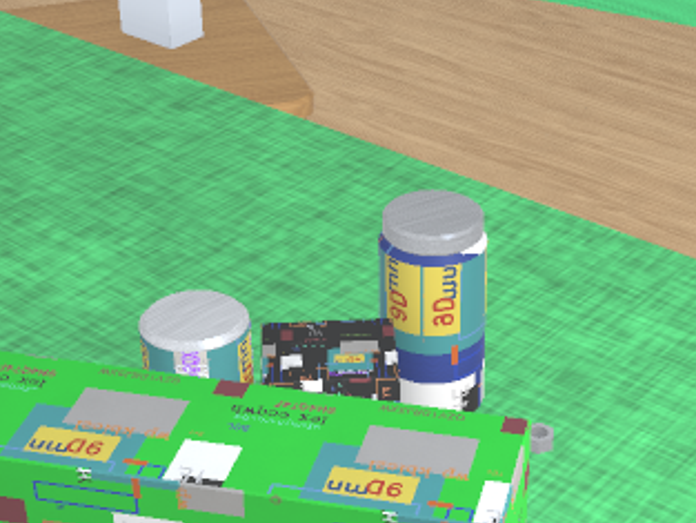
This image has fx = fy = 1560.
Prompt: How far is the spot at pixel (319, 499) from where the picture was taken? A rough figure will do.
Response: 48 cm

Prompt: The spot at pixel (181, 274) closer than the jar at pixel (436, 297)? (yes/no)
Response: no

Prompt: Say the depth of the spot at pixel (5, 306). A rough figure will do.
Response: 120 cm

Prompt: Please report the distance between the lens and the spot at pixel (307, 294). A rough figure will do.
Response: 120 cm

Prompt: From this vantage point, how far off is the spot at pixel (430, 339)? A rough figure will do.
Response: 101 cm

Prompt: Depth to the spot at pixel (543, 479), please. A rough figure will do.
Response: 100 cm

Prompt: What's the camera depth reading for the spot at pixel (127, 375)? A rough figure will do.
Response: 54 cm

